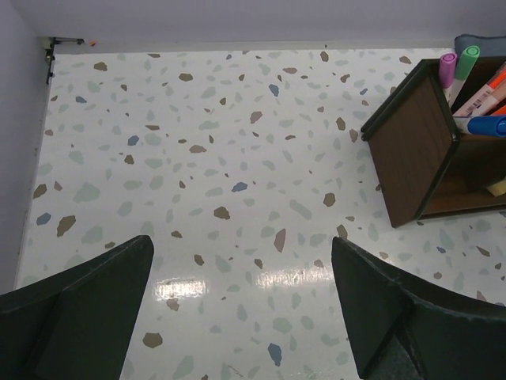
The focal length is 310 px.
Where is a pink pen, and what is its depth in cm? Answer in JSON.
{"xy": [448, 59], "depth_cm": 26.2}
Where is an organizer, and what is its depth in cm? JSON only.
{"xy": [435, 169], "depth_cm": 28.7}
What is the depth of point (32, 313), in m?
0.069
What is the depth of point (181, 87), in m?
0.417
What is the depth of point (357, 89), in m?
0.444
